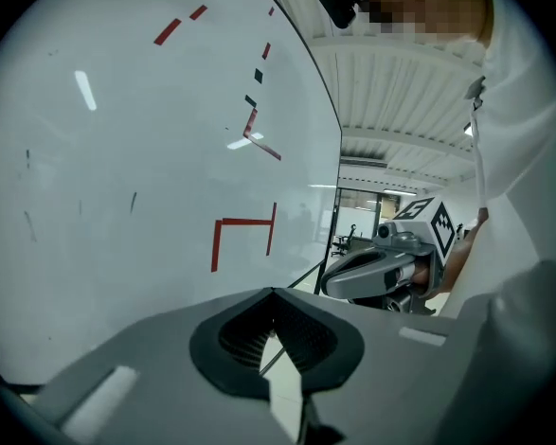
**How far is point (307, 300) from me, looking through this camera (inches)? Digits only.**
3.4

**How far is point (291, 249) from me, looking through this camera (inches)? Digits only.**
16.9

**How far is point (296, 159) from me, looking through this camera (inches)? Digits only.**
14.4

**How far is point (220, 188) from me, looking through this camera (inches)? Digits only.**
7.5

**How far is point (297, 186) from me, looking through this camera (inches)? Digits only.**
15.5

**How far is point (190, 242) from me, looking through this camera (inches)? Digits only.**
6.5

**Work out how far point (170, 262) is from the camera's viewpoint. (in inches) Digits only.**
5.7

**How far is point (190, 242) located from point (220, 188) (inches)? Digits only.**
3.3

